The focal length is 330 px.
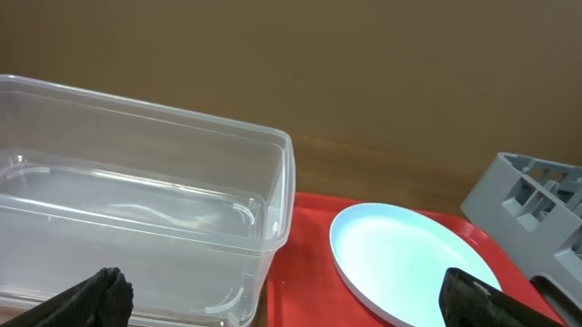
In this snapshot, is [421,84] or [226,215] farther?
[421,84]

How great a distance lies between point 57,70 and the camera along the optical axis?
0.541m

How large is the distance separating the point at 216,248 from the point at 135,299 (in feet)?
0.353

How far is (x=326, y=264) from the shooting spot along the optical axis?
341 millimetres

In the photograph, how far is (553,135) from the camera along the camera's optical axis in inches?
25.31

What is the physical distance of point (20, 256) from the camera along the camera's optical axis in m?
0.239

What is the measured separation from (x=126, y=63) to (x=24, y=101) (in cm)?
21.9

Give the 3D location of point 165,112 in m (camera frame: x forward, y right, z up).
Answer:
(0.354, -0.138, 0.056)

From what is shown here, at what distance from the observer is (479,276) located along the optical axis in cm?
36.2

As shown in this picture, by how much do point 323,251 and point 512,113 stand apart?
502mm

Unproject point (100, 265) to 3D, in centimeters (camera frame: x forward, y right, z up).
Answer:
(23.7, -14.3, -7.7)

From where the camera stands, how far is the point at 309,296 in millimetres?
301

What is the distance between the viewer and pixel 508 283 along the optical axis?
1.208ft

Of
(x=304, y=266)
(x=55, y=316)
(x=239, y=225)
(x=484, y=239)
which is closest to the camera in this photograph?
(x=55, y=316)

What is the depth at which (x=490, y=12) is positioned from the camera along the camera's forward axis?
529 millimetres

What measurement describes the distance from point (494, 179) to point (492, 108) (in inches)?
8.48

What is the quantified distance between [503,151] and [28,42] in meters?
0.882

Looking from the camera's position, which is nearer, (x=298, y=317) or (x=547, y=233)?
(x=298, y=317)

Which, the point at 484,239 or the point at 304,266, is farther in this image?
the point at 484,239

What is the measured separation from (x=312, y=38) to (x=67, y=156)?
15.50 inches

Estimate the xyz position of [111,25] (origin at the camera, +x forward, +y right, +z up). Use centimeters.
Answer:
(51.2, -28.6, 22.0)

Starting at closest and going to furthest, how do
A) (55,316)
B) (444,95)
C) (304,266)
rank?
(55,316), (304,266), (444,95)

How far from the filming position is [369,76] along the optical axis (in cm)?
57.1
